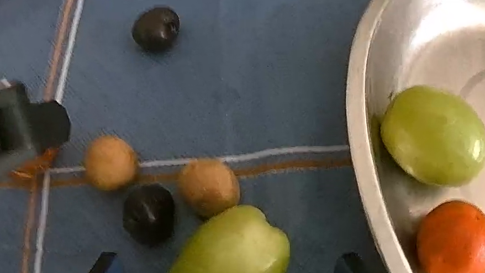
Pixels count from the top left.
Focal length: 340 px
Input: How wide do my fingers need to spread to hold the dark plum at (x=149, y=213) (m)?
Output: 0.022 metres.
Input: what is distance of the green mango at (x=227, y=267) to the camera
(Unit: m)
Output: 0.108 metres.
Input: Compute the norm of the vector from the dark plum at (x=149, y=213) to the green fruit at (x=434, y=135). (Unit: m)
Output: 0.116 metres.
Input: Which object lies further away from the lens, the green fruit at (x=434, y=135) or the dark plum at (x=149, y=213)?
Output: The dark plum.
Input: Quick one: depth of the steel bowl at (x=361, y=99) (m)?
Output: 0.118 metres.
